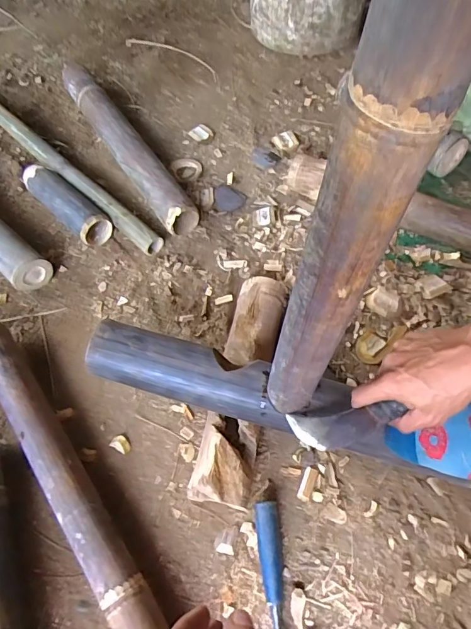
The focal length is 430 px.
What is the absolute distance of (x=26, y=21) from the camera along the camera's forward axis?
111.2 centimetres

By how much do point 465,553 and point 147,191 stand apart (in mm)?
692

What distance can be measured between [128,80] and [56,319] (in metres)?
0.630

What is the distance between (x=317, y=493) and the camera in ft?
1.758

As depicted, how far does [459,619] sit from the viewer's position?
47.0cm

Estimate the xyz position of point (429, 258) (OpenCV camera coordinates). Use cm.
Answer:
(31.5, -9.0, 70.5)

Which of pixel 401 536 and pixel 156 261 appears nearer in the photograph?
pixel 401 536

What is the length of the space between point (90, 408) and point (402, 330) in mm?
466

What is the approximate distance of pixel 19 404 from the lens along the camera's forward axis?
1.817 feet

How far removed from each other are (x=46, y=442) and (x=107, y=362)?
0.413 ft

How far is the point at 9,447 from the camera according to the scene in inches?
23.02

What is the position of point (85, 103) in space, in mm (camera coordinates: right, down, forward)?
(-305, -431, 887)

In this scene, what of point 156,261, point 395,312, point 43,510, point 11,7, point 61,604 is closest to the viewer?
point 61,604

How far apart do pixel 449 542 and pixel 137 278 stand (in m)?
0.569

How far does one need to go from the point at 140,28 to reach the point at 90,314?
814mm

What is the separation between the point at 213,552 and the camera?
0.507 metres

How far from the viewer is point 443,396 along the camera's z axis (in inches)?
15.53

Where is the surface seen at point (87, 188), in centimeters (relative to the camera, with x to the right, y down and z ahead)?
(-26.7, -22.6, 78.3)

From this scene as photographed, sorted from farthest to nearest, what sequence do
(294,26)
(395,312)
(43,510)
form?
(294,26) → (395,312) → (43,510)

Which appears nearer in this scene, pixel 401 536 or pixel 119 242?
pixel 401 536

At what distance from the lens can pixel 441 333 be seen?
16.48 inches

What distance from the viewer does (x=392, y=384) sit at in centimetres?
41.1

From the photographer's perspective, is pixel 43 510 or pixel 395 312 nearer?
pixel 43 510
